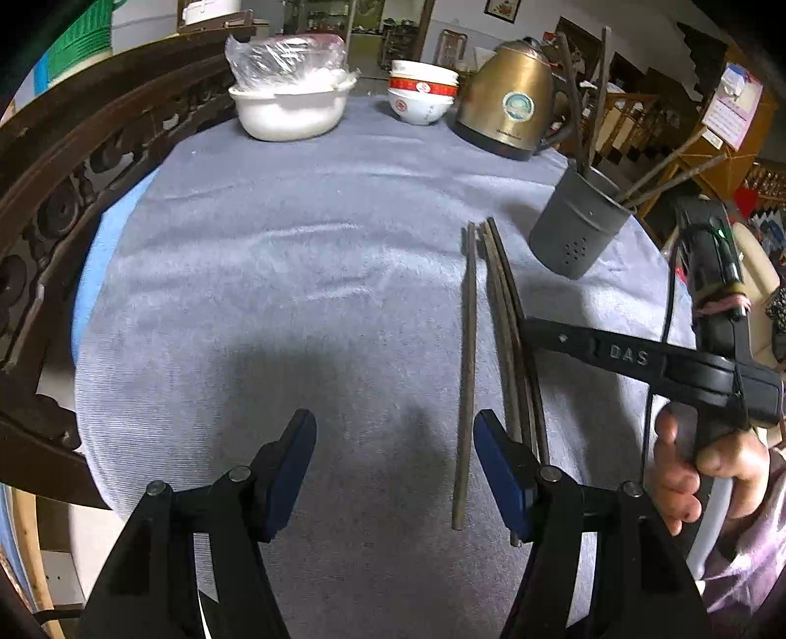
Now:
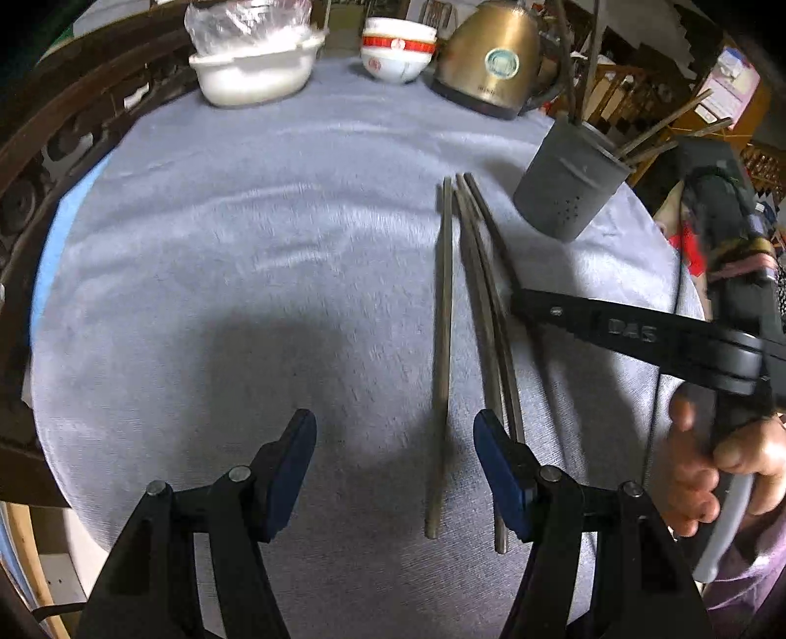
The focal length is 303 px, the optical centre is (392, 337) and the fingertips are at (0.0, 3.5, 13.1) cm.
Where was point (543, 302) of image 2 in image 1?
[551, 330]
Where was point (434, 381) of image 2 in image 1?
[461, 398]
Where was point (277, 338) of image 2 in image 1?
[329, 360]
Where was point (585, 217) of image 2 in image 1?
[591, 256]
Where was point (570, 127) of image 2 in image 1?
[577, 175]
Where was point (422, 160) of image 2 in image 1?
[448, 204]
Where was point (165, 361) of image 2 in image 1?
[222, 372]
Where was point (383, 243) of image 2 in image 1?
[418, 281]
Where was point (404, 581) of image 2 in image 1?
[429, 570]
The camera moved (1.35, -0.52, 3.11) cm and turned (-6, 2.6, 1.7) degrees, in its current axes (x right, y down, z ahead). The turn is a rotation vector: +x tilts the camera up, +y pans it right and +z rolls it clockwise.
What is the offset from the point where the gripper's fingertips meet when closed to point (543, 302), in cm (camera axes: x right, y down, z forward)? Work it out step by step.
Same point in image 1: (551, 330)
Lens distortion: too large to triangulate
Depth ≈ 15.6 cm
Right of the camera ≈ 8.6 cm
Down from the camera ≈ -2.0 cm
From the fingertips = (right, down, depth) - fingertips = (8.6, -2.0, 15.6) - (0.0, 3.5, 13.1) = (8.6, -5.5, 2.5) cm
Between the fingers? no
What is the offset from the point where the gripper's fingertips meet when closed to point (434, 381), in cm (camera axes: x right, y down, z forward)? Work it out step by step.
Same point in image 1: (461, 398)
Lens distortion: too large to triangulate
Depth ≈ 15.9 cm
Right of the camera = (x - centre x) · depth / focal length = (434 - 392) · 15.9 / 303 = 2.2 cm
Down from the camera = (y - centre y) · depth / focal length = (381 - 337) · 15.9 / 303 = 2.3 cm
From the fingertips = (right, down, depth) - fingertips = (2.2, 2.3, 15.9) - (0.0, 3.5, 13.1) = (2.2, -1.2, 2.8) cm
Between the fingers? no
